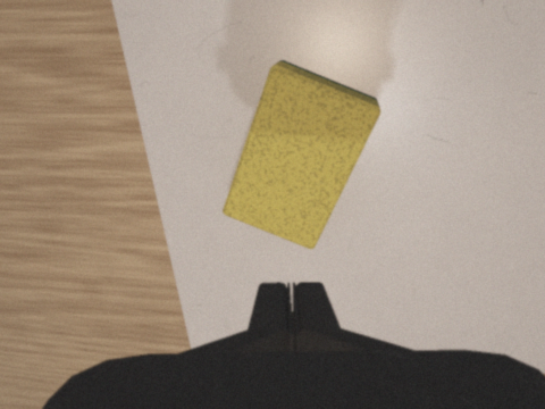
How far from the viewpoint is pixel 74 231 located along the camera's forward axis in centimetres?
29.7

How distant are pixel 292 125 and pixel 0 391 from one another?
0.410 metres

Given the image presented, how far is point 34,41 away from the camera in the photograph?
239mm

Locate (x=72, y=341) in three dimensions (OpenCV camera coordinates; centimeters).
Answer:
(-17.5, 11.9, 35.0)

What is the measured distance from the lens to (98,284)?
31.6cm

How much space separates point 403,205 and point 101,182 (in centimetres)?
20.0

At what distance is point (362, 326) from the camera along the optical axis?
0.947 ft

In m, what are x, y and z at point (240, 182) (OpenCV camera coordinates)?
(-0.018, -0.013, 0.226)

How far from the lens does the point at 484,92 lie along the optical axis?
0.208 metres

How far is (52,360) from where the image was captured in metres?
0.367

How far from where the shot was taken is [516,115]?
21.0 cm

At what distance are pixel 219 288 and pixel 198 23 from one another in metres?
0.178

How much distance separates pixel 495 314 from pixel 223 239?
19.1 cm

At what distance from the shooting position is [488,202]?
0.233 metres
